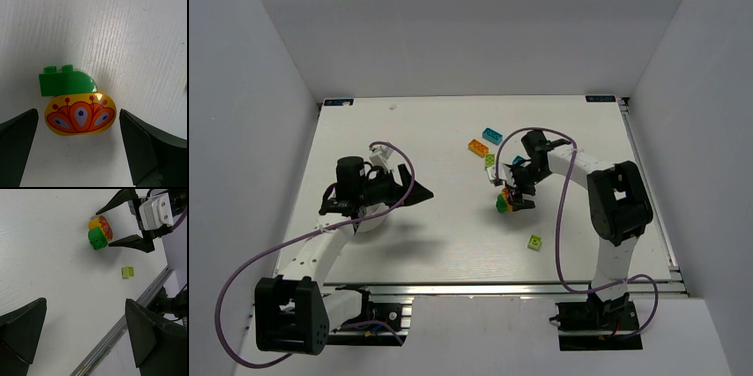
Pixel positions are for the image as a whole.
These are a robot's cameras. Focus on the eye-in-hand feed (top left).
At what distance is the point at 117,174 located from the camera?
19.1 centimetres

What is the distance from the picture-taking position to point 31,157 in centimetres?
17.1

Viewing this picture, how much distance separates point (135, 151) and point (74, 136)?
3.31 inches

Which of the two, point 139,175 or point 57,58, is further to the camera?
point 57,58

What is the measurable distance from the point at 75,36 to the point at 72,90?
0.056 metres

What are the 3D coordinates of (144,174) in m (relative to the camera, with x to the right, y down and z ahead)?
(0.030, 0.048, 0.090)

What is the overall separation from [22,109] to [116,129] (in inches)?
4.16

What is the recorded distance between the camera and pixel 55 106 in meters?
0.130

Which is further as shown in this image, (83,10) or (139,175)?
(83,10)

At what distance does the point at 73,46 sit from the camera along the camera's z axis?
15.1 centimetres

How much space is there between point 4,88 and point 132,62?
0.444 ft

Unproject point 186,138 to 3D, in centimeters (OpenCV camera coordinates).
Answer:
(11.3, 5.5, 19.1)

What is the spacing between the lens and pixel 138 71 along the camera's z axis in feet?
0.541

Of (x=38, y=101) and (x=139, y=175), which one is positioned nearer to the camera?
(x=139, y=175)

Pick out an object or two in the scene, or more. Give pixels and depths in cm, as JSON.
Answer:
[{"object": "dark green brick", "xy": [67, 79], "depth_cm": 12.7}]

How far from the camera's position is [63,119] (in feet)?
0.435

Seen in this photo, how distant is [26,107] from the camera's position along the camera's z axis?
0.158 m

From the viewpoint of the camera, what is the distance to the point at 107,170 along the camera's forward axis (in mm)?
188
